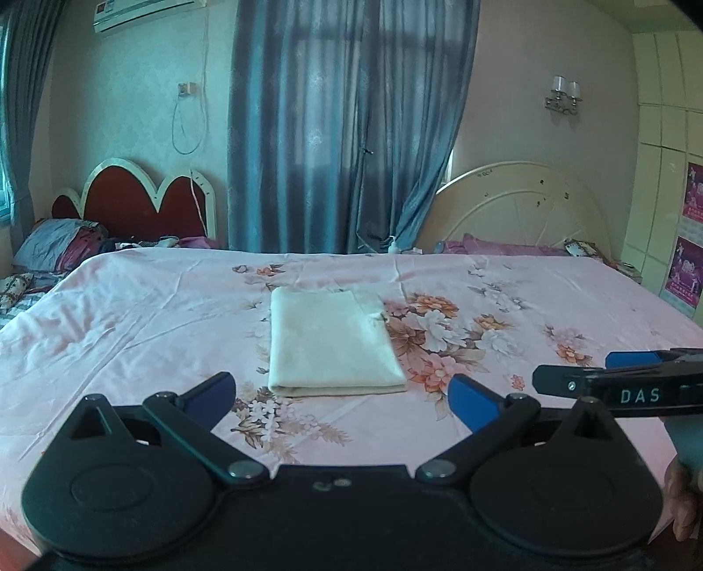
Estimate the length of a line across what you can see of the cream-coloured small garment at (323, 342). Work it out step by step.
Real span ≈ 17.6 cm
Edges: (270, 341), (391, 344)
Apparent span = √((391 - 270)² + (344 - 341)²) = 121 px
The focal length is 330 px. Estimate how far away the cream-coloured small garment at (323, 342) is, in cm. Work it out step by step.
Distance from the camera = focal length · real span / apparent span = 330 · 17.6 / 121 = 48.0 cm
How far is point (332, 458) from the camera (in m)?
0.326
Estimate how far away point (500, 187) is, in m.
1.940
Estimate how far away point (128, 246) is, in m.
1.515
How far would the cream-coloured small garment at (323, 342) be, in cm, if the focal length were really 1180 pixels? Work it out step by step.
Distance from the camera = focal length · real span / apparent span = 1180 · 17.6 / 121 = 171.6 cm
